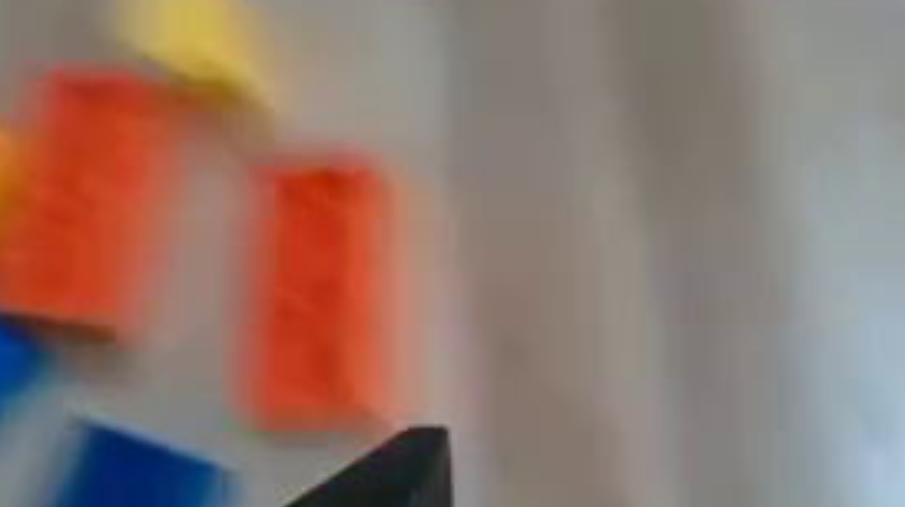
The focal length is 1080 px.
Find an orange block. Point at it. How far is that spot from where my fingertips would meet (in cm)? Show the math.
Where the fingertips would meet: pixel (711, 476), depth ≈ 10.9 cm
Orange block: pixel (67, 263), depth ≈ 26.1 cm
Ahead = object depth − fingertip depth = 26.1 − 10.9 = 15.2 cm
Right of the fingertips ≈ -14.2 cm
Down from the fingertips ≈ -2.6 cm
Total distance = √(ahead² + right² + down²) = √(15.2² + (-14.2)² + (-2.6)²) = 21.0 cm
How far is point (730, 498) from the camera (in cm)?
25.0
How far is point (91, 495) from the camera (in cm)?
24.6
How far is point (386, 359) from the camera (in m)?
0.262
